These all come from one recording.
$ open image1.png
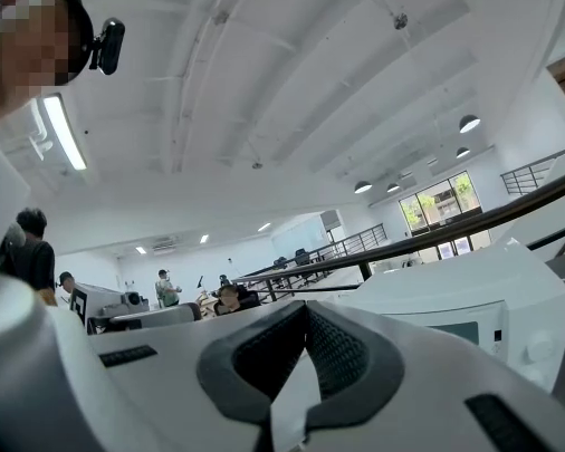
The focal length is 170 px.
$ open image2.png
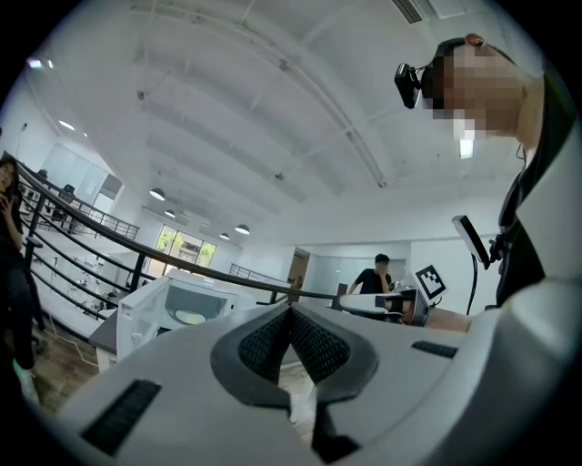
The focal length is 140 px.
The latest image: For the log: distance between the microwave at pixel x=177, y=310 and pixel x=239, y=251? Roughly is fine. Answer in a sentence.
The 3D distance between the microwave at pixel x=177, y=310 and pixel x=239, y=251 comes to 7.2 metres.
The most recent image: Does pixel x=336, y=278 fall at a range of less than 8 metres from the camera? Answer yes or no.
Yes.
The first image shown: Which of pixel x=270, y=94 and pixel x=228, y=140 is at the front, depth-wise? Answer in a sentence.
Of pixel x=228, y=140 and pixel x=270, y=94, the one nearer the lens is pixel x=270, y=94.
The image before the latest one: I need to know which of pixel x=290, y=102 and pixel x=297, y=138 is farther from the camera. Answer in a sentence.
In terms of distance to the camera, between pixel x=290, y=102 and pixel x=297, y=138 the larger belongs to pixel x=297, y=138.
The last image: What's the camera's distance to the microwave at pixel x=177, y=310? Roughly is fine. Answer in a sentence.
In camera coordinates, the microwave at pixel x=177, y=310 has a depth of 0.6 metres.
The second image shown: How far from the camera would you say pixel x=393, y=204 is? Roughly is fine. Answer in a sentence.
The distance from the camera to pixel x=393, y=204 comes out to 2.7 metres.
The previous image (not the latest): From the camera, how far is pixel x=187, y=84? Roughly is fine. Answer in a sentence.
The estimated depth of pixel x=187, y=84 from the camera is 1.7 metres.
